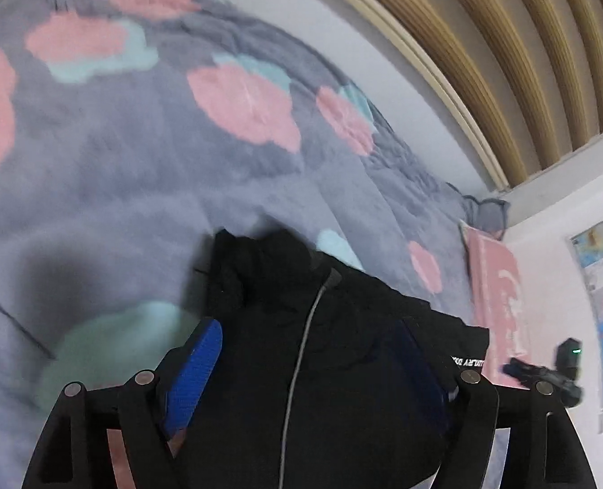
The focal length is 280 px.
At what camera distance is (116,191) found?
0.237 m

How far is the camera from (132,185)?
0.251 metres

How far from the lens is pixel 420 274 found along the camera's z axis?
60.5 centimetres

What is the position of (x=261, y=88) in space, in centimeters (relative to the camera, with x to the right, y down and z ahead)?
(-7.8, -29.5, 46.5)

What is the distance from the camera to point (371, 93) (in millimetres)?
746

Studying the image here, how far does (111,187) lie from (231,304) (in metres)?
0.174

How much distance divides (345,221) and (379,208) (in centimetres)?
14.7

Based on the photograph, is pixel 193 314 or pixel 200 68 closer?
pixel 193 314

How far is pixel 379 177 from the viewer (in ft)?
2.182

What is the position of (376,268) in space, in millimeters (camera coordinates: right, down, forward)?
(138, 44, 498)

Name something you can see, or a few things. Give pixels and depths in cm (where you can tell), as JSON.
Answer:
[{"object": "pink pillow", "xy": [496, 298], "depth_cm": 77.3}, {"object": "black hooded garment", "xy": [316, 388]}, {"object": "grey bedspread", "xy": [137, 191], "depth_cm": 25.3}]

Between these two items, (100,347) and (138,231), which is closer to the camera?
(100,347)

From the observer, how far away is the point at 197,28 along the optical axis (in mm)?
415

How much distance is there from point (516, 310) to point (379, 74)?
36.24 inches

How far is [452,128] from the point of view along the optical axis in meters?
0.804

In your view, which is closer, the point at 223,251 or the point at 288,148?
the point at 223,251

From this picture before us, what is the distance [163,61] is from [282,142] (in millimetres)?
251

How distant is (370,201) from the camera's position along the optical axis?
0.579 metres
